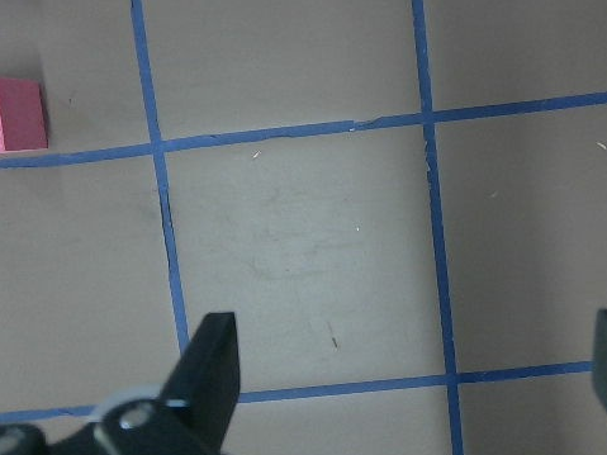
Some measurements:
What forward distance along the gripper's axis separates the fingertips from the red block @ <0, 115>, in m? About 0.312 m along the axis.
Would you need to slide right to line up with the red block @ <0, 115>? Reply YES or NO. NO.
